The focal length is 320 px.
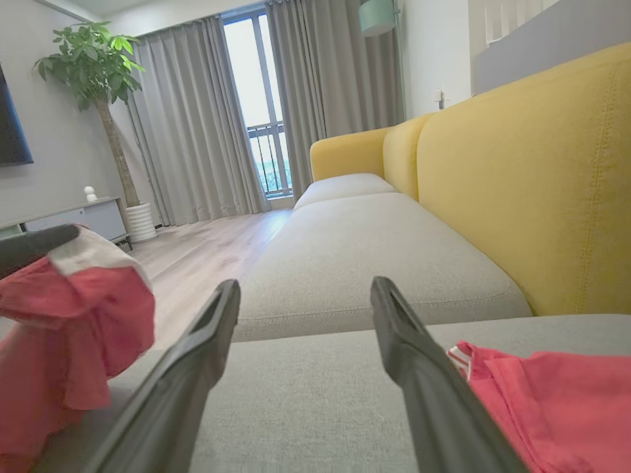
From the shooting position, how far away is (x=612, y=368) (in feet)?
0.761

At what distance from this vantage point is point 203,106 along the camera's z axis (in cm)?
361.4

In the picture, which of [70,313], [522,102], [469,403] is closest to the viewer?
[469,403]

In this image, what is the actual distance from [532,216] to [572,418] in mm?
432

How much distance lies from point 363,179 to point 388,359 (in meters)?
2.124

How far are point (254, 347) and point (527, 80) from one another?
708 millimetres

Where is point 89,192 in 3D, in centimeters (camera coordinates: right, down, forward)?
(-197.2, -38.9, 273.9)

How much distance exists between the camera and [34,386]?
21.3cm

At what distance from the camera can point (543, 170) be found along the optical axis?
52.3 cm

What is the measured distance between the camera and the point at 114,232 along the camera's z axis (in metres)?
2.676

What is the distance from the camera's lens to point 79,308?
0.200 m

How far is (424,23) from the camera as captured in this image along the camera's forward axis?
7.626ft

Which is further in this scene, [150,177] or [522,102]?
[150,177]

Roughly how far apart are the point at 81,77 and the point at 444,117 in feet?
10.241

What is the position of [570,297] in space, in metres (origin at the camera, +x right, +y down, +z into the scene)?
(0.388, 0.093, 0.493)

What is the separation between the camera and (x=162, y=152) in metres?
3.725

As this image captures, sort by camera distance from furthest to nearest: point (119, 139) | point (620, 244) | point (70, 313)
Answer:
point (119, 139) → point (620, 244) → point (70, 313)

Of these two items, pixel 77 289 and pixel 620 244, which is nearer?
pixel 77 289

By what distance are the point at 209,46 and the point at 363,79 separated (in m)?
1.651

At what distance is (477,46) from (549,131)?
132.5 centimetres

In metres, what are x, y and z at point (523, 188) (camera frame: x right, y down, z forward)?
(0.361, -0.082, 0.579)

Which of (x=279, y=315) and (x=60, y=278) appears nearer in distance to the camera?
(x=60, y=278)

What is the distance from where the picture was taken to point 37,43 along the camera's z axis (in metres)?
2.587
